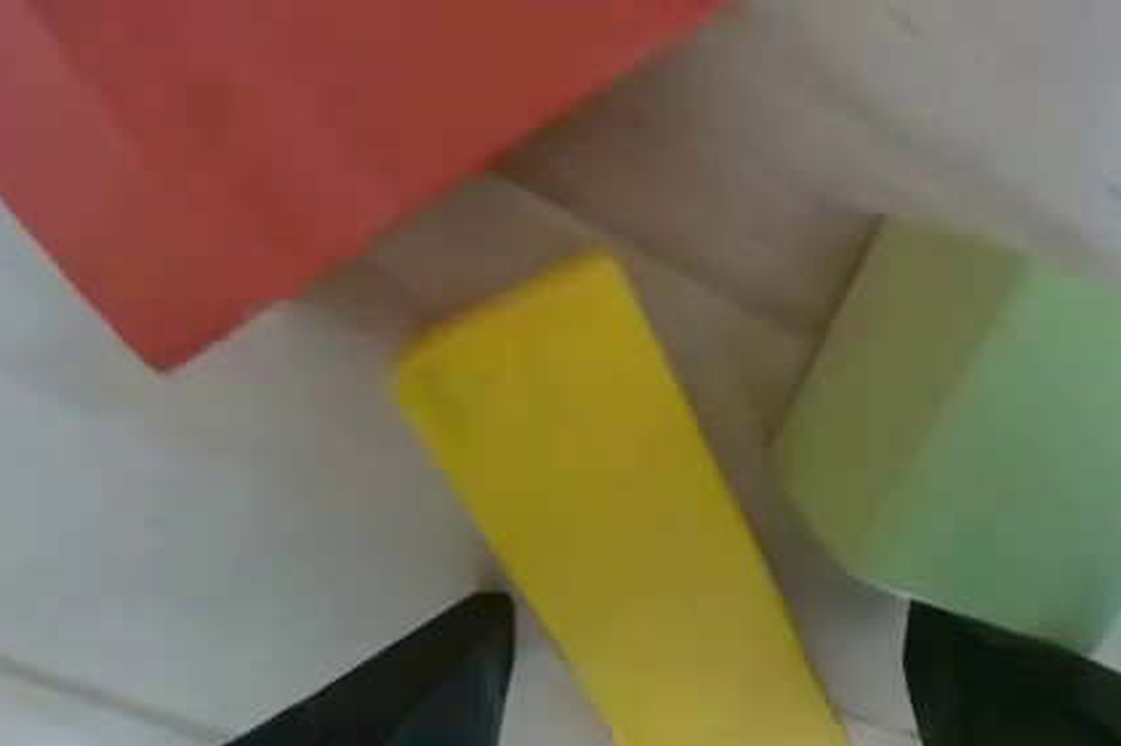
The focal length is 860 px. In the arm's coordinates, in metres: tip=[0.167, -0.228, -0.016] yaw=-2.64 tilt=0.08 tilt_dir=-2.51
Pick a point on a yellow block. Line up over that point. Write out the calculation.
Yellow block: at (539, 390)
Spot straight below the gripper: (710, 633)
Gap right in the image ≈ -0.020 m
Gap up in the image ≈ 0.036 m
Image right, in the arm's axes = (cos(yaw), sin(yaw)) = (cos(-2.64), sin(-2.64)) = (-0.877, -0.481)
Image up, in the arm's axes = (-sin(yaw), cos(yaw)) = (0.481, -0.877)
Move = gap right * image right + gap up * image up = -0.020 * (-0.877, -0.481) + 0.036 * (0.481, -0.877) = (0.035, -0.022) m
New position = tip + move = (0.167, -0.228) + (0.035, -0.022) = (0.202, -0.250) m
Length of the move = sqrt(0.035^2 + (-0.022)^2) = 0.041 m
Lined up before the move (within 0.02 m)? 0.041 >= 0.02, so no
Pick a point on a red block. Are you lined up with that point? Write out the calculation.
Red block: at (206, 137)
Spot straight below the gripper: (710, 633)
Gap right in the image ≈ -0.040 m
Gap up in the image ≈ 0.057 m
Image right, in the arm's axes = (cos(yaw), sin(yaw)) = (cos(-2.64), sin(-2.64)) = (-0.877, -0.481)
Image up, in the arm's axes = (-sin(yaw), cos(yaw)) = (0.481, -0.877)
Move = gap right * image right + gap up * image up = -0.040 * (-0.877, -0.481) + 0.057 * (0.481, -0.877) = (0.062, -0.031) m
New position = tip + move = (0.167, -0.228) + (0.062, -0.031) = (0.229, -0.259) m
Length of the move = sqrt(0.062^2 + (-0.031)^2) = 0.069 m
Lined up (within 0.02 m)? 0.069 >= 0.02, so no
